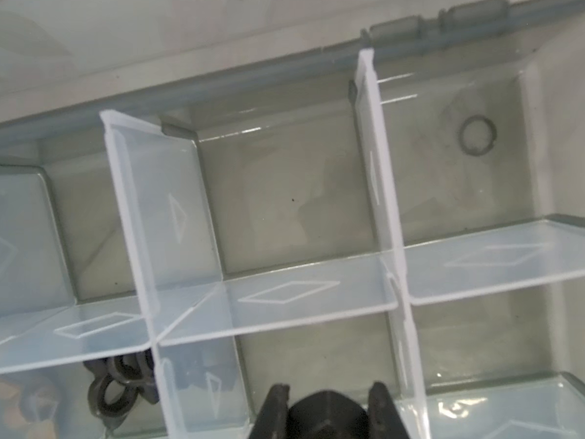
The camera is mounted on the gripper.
Would the grey organizer box at [308, 236] remain out of reach after the fingertips travel 6 inches straight toward it? Answer yes or no. Answer: no
In the image, to move the black nut at [328, 421] to the grey organizer box at [308, 236], is the direction down or up? Answer: up
Along the camera's depth axis, is the black nut at [328, 421] farther or closer than the grey organizer box at [308, 236]? Answer: closer
